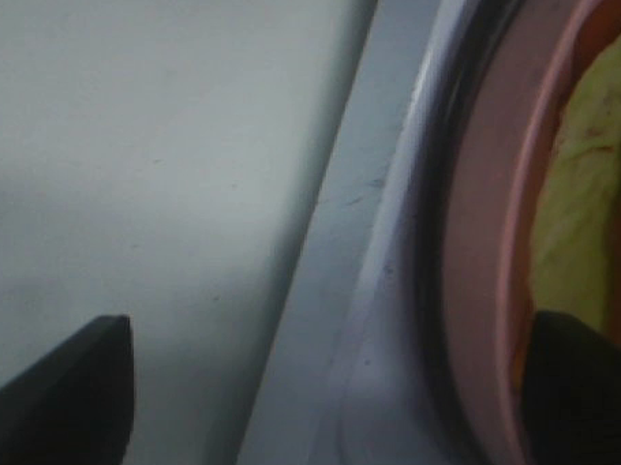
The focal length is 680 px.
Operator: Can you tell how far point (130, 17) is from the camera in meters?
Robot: roughly 0.184 meters
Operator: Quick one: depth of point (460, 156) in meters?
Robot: roughly 0.176 meters
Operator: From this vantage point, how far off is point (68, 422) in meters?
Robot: roughly 0.095 meters
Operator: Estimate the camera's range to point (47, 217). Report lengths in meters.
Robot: roughly 0.186 meters
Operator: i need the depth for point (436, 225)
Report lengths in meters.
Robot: roughly 0.187 meters
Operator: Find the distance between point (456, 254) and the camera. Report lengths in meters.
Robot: roughly 0.177 meters
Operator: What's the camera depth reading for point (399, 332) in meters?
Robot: roughly 0.206 meters
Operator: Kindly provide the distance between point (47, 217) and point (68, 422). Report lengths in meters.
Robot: roughly 0.103 meters
